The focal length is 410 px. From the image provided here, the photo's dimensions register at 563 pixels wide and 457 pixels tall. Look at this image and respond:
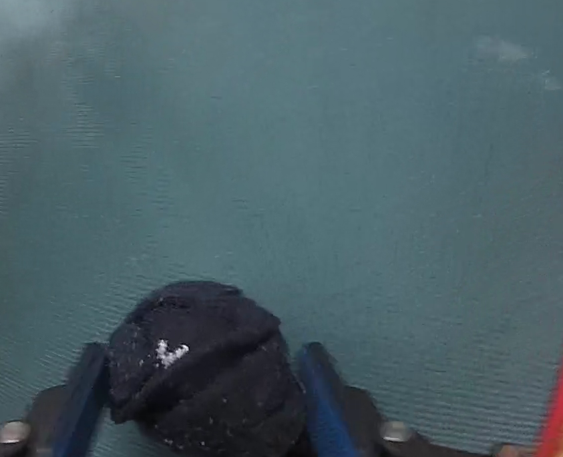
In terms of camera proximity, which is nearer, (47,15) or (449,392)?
(449,392)

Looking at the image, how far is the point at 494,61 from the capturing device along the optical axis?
5.77 inches

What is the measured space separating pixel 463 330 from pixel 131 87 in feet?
0.551

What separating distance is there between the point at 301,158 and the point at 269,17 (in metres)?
0.075

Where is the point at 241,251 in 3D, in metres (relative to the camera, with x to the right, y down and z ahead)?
(-0.014, 0.008, 0.142)

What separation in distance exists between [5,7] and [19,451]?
307 millimetres

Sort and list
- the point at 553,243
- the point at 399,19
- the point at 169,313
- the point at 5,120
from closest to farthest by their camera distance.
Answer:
the point at 169,313, the point at 553,243, the point at 399,19, the point at 5,120

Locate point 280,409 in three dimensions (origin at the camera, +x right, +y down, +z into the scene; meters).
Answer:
(0.001, 0.047, 0.100)

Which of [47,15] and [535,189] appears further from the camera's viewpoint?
[47,15]

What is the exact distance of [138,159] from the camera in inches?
6.27

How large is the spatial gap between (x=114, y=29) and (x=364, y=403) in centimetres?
20.5

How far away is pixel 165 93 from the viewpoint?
0.546 ft

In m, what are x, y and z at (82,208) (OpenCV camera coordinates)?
(-0.083, -0.009, 0.158)

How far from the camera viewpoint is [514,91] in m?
0.142

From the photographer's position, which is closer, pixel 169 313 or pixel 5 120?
pixel 169 313

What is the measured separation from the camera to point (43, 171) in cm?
16.8

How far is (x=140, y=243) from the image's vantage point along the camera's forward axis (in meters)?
0.149

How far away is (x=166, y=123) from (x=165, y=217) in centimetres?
4.1

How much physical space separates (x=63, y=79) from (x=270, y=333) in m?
0.172

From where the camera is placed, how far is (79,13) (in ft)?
0.646

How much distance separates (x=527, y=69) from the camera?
0.144 m

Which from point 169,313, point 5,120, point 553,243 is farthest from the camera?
point 5,120

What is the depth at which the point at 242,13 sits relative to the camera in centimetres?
17.2
